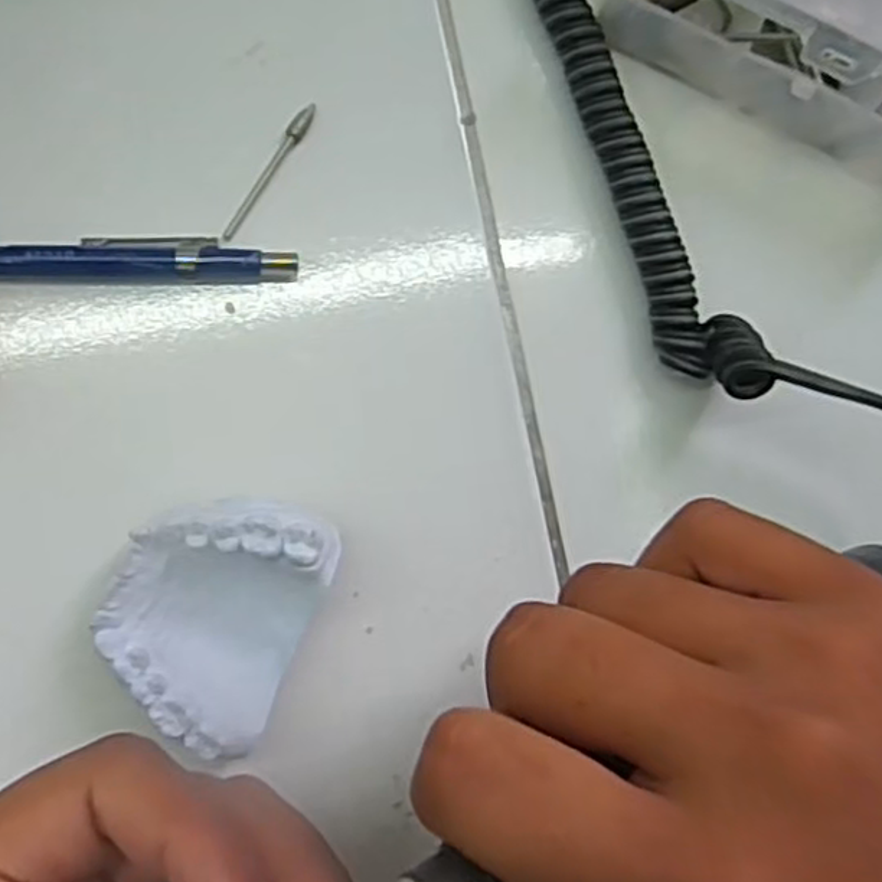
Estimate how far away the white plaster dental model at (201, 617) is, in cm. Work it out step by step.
Opposite edges: (294, 508), (183, 753)
Physical size: about 7.0 cm
Size in pixels = sqrt((294 - 183)^2 + (753 - 508)^2) = 269 px
Focal length: about 910 px
Distance from the camera = focal length * physical size / size in pixels = 910 * 7.0 / 269 = 23.7 cm
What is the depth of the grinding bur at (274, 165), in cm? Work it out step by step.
Opposite edges: (313, 103), (225, 244)
Physical size: about 4.7 cm
Size in pixels = sqrt((313 - 225)^2 + (244 - 103)^2) = 166 px
Distance from the camera = focal length * physical size / size in pixels = 910 * 4.7 / 166 = 25.8 cm
